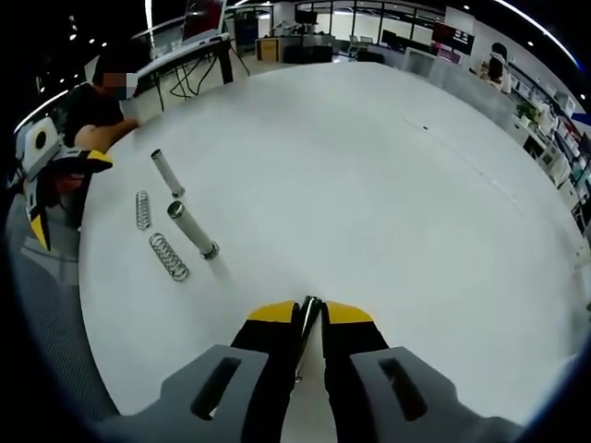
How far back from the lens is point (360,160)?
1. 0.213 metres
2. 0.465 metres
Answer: 1
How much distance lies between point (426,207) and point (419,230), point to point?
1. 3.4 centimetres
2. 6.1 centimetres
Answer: 1
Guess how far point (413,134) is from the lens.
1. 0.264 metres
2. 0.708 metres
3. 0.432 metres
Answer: 1
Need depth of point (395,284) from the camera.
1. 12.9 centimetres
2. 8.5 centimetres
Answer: 1
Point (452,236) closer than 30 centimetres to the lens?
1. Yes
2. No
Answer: 1
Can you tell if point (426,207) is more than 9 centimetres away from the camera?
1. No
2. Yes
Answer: 2
